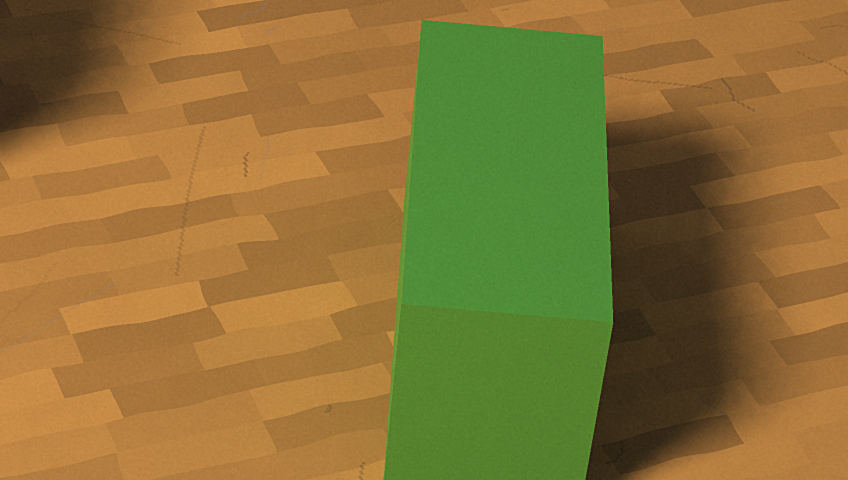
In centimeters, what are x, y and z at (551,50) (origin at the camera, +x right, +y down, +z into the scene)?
(2.9, -4.3, 52.9)

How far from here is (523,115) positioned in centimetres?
50.8

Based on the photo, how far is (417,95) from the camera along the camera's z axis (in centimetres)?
51.1

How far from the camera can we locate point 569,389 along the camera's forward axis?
46.9 centimetres

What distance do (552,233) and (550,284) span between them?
0.054ft

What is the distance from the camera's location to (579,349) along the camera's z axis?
1.515 feet

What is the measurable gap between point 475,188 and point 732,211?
110 millimetres

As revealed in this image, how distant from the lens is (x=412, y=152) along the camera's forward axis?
19.47 inches

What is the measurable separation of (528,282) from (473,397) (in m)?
0.03

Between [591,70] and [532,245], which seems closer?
[532,245]

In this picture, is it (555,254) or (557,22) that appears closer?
(555,254)

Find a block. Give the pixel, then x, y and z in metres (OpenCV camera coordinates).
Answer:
(502, 258), at (0.016, 0.004, 0.470)

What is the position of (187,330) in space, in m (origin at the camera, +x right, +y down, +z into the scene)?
(-0.054, 0.021, 0.525)

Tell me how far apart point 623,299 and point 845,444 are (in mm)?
65

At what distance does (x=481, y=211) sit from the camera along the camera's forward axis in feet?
1.58

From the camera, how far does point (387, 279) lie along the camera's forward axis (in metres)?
0.54

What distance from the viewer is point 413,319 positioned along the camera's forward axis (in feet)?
1.50
